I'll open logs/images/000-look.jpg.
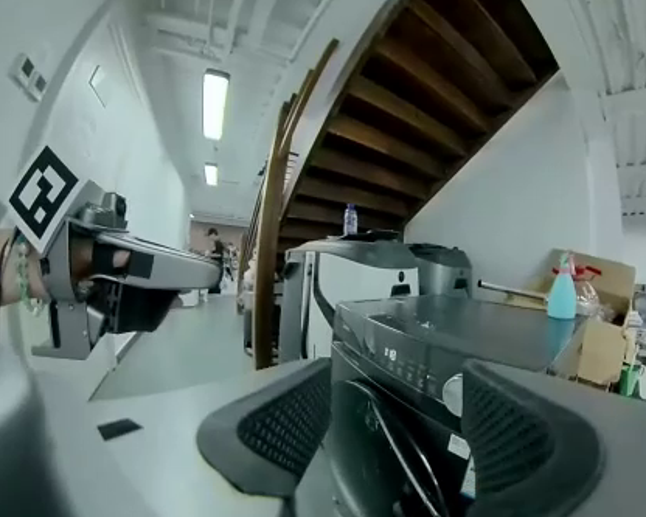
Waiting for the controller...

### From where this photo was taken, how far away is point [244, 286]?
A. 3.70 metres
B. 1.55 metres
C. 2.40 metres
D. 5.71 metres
C.

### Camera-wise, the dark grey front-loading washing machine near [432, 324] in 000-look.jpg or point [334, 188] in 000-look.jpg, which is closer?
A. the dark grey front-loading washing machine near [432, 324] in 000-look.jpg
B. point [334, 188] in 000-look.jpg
A.

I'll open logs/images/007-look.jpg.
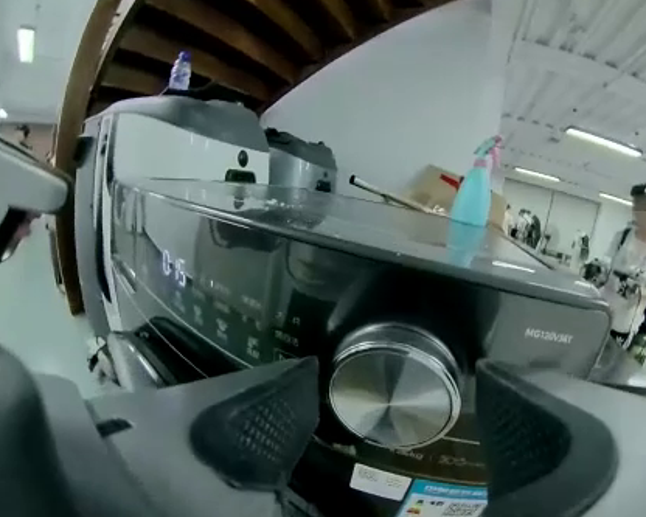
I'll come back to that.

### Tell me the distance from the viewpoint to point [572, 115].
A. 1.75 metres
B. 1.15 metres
A.

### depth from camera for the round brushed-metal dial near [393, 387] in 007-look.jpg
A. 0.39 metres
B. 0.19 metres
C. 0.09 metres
C.

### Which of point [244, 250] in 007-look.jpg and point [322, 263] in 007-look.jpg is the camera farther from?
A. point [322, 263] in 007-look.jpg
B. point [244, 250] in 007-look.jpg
B.

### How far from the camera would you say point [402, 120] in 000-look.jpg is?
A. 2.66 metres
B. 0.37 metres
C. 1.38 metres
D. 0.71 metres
C.

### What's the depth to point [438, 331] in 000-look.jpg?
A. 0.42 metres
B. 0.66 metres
A.

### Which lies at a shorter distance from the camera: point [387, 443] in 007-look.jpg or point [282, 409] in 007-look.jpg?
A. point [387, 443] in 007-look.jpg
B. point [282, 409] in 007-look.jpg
B.

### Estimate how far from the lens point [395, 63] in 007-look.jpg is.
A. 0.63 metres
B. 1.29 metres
B.

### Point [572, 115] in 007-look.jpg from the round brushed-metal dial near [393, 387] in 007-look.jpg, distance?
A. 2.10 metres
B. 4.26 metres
B.

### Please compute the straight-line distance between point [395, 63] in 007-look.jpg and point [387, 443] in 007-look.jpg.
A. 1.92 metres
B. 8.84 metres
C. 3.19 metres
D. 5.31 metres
A.

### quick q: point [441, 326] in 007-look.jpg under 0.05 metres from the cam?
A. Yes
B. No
B.

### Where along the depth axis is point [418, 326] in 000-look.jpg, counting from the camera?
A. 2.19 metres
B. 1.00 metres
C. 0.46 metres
C.

